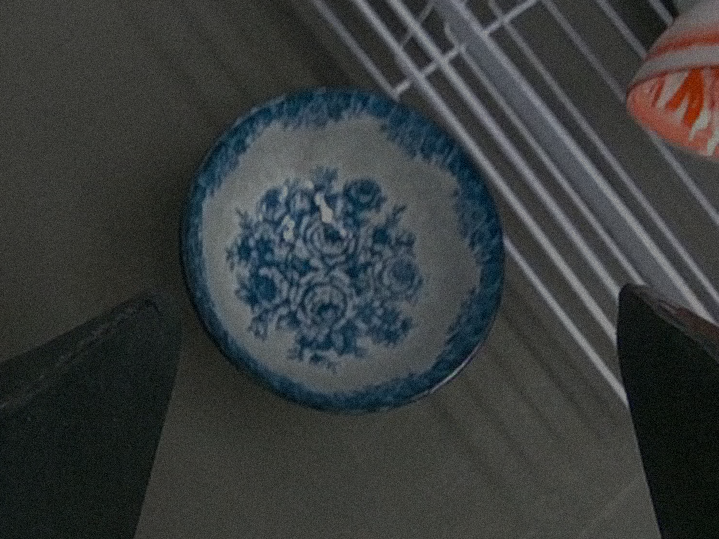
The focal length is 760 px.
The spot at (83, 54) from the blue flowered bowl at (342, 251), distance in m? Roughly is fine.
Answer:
0.14 m
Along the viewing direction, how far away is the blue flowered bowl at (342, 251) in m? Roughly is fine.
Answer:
0.31 m
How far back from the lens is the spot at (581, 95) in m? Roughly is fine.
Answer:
0.37 m
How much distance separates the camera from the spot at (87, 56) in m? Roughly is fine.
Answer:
0.31 m
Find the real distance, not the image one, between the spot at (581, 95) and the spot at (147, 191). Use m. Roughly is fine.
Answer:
0.22 m
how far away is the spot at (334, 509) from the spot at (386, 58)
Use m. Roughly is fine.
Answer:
0.20 m
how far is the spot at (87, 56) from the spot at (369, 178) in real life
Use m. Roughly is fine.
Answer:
0.13 m
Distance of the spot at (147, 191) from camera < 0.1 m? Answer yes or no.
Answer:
No
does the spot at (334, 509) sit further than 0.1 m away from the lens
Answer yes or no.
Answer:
Yes
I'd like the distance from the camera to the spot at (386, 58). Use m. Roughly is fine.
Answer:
0.35 m
